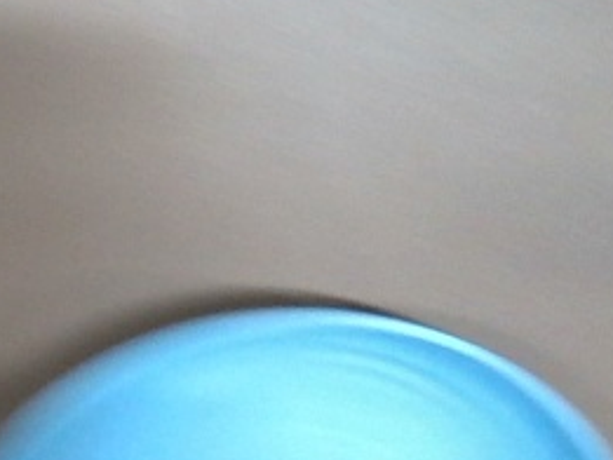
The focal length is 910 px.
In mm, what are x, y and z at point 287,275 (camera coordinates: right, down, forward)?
(-5, 12, 241)

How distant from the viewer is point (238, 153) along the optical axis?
0.763 feet

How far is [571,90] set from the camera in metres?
0.248

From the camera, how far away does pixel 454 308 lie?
252mm

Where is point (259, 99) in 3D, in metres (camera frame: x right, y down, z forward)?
(-0.012, -0.032, 0.231)

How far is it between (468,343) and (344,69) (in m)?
0.074

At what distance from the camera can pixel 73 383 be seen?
0.213 metres

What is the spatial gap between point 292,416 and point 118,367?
52 mm

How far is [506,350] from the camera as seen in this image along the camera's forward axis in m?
0.258

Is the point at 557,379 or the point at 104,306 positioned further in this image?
the point at 557,379

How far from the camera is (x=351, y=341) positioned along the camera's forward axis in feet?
0.768

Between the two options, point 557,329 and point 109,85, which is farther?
point 557,329

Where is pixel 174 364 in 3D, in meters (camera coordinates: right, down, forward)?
(-0.033, 0.034, 0.226)

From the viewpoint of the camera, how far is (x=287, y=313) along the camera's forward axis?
0.221 metres

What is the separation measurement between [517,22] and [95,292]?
125 mm

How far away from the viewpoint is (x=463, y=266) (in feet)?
0.822

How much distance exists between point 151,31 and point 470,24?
78mm

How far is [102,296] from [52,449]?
4.2 centimetres

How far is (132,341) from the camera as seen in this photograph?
235 millimetres

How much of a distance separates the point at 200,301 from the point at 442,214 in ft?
0.219

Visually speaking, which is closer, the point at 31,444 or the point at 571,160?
the point at 31,444
